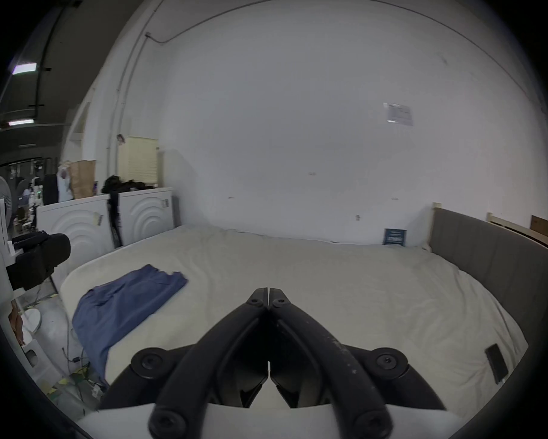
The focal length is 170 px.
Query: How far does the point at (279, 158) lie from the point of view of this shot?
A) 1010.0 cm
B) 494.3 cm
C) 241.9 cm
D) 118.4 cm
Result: D
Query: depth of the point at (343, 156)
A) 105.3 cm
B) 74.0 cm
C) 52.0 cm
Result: A
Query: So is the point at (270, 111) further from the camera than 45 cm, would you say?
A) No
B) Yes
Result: B
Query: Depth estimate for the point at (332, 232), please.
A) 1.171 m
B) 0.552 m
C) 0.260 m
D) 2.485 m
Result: A
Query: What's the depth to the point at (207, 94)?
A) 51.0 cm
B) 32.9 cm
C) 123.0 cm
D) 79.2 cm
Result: C
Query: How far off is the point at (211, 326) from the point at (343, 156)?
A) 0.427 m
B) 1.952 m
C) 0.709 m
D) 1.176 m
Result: D
